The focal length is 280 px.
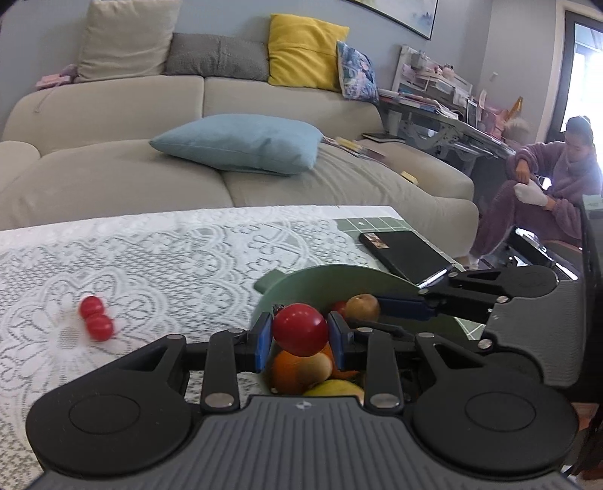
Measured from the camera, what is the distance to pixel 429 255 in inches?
19.42

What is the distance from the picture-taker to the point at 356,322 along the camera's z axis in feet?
0.614

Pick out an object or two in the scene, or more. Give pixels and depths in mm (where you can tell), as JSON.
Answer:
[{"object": "beige sofa", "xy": [151, 113], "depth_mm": 922}, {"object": "light blue cushion", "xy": [241, 147], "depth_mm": 658}, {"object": "black phone", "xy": [405, 256], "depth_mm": 471}, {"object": "white lace cloth", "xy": [170, 264]}, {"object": "green gridded mat", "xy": [362, 226]}, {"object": "red tomato", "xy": [300, 330], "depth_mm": 138}]

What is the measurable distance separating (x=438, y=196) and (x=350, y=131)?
63.3 cm

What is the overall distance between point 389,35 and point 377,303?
6.060ft

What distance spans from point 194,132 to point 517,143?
2.159m

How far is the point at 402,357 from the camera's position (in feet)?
0.298

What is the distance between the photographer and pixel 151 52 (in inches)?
33.62

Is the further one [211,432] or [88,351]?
[88,351]

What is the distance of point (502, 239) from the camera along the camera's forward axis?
1198mm

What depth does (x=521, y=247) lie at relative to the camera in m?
1.586

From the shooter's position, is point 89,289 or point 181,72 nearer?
point 89,289

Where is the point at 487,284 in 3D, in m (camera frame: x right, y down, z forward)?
(0.122, 0.022, 0.157)

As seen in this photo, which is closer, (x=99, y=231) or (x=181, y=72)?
(x=99, y=231)

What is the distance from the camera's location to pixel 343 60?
119.5 cm

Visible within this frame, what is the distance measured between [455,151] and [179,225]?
191.0 cm

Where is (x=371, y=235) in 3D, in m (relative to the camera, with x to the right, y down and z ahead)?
(0.127, -0.031, 0.514)

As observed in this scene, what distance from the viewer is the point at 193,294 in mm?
321
